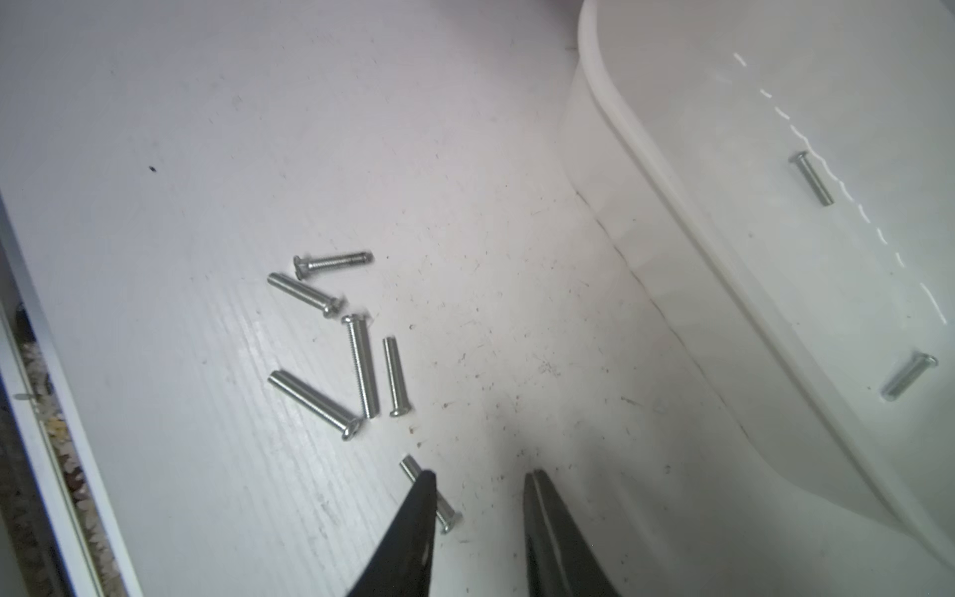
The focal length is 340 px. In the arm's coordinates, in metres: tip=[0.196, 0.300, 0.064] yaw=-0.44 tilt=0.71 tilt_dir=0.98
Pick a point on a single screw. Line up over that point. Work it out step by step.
Single screw: pixel (445, 513)
Spot straight below the gripper: (464, 449)
Gap right in the image ≈ -0.008 m
Gap up in the image ≈ -0.024 m
Image right, in the arm's axes = (cos(yaw), sin(yaw)) = (cos(-0.44), sin(-0.44)) = (0.905, -0.426)
Image up, in the arm's axes = (-sin(yaw), cos(yaw)) = (0.426, 0.905)
Move = gap right × image right + gap up × image up = -0.008 × (0.905, -0.426) + (-0.024) × (0.426, 0.905) = (-0.017, -0.018) m
New position = tip + move = (0.196, 0.300) + (-0.017, -0.018) = (0.179, 0.282) m
Distance to move = √((-0.017)² + (-0.018)²) = 0.025 m
Lined up already (within 0.02 m)? 0.025 ≥ 0.02, so no
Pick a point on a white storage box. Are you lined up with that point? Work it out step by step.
White storage box: pixel (645, 154)
Spot straight below the gripper: (464, 449)
Gap right in the image ≈ 0.053 m
Gap up in the image ≈ 0.096 m
Image right, in the arm's axes = (cos(yaw), sin(yaw)) = (cos(-0.44), sin(-0.44)) = (0.905, -0.426)
Image up, in the arm's axes = (-sin(yaw), cos(yaw)) = (0.426, 0.905)
Move = gap right × image right + gap up × image up = 0.053 × (0.905, -0.426) + 0.096 × (0.426, 0.905) = (0.089, 0.064) m
New position = tip + move = (0.196, 0.300) + (0.089, 0.064) = (0.285, 0.364) m
Distance to move = √(0.089² + 0.064²) = 0.110 m
Lined up (within 0.02 m)? 0.110 ≥ 0.02, so no
